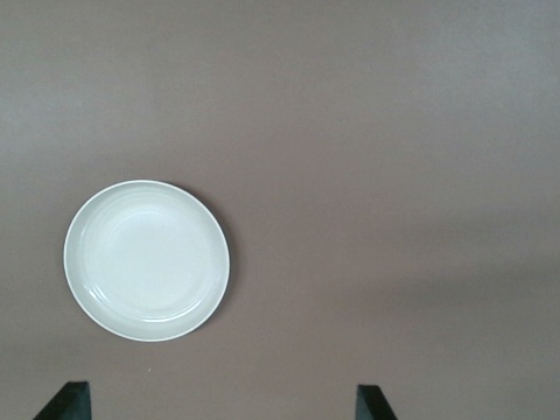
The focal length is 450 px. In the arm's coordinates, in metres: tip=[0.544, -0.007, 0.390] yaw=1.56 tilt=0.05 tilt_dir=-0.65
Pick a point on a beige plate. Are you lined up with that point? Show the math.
Beige plate: pixel (146, 259)
Going straight down, the gripper lands at: (254, 229)
Offset right in the image ≈ -0.134 m
Offset up in the image ≈ -0.034 m
Image right, in the arm's axes = (cos(yaw), sin(yaw)) = (cos(1.56), sin(1.56)) = (0.011, 1.000)
Image up, in the arm's axes = (-sin(yaw), cos(yaw)) = (-1.000, 0.011)
Move = offset right * image right + offset up * image up = -0.134 * (0.011, 1.000) + (-0.034) * (-1.000, 0.011) = (0.033, -0.134) m
Goal = tip + move = (0.544, -0.007) + (0.033, -0.134) = (0.577, -0.141) m
Length of the move = sqrt(0.033^2 + (-0.134)^2) = 0.138 m
Lined up (within 0.02 m)? 0.138 >= 0.02, so no
